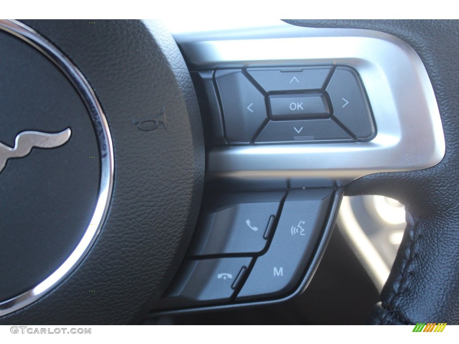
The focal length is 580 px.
gripper aperture needed for the left arrow button at pixel column 240, row 106 in inches? Answer in JSON.
=> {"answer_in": 0.6}
Estimate the camera's range to the left arrow button at pixel column 240, row 106. In inches, please. Answer in JSON.
=> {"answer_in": 8.3}
dist the right arrow button at pixel column 351, row 103 to the left arrow button at pixel column 240, row 106 in inches? Answer in JSON.
=> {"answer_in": 1.6}
What is the longest dimension of the right arrow button at pixel column 351, row 103 in inches? Answer in JSON.
=> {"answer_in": 1.1}
